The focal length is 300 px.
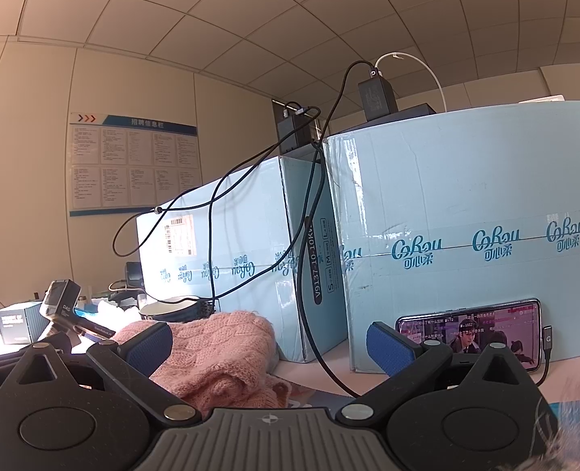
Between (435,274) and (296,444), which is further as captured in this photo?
(435,274)

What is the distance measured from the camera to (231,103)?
9.564 ft

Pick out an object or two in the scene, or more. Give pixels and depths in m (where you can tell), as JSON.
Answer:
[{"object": "phone", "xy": [468, 331], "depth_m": 0.254}, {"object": "sweater", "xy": [213, 355]}]

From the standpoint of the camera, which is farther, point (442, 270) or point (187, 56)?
point (187, 56)

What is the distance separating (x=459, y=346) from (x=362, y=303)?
0.387ft

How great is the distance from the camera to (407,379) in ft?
0.23

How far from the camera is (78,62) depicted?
5.360ft

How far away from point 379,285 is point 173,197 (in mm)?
2239

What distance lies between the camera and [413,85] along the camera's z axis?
10.925 feet

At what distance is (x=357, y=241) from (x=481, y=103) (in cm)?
397.4

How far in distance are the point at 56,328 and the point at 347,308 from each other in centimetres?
48.8

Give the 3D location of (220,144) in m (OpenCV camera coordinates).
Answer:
(-0.645, -0.874, 2.744)

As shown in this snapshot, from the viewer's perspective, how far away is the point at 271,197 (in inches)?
15.42

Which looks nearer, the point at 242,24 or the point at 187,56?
the point at 242,24

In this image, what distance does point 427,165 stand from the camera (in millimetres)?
283

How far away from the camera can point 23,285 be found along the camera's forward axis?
127.3 centimetres

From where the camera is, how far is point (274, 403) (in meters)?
0.22

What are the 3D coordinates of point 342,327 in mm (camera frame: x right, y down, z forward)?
(82, 139, 444)
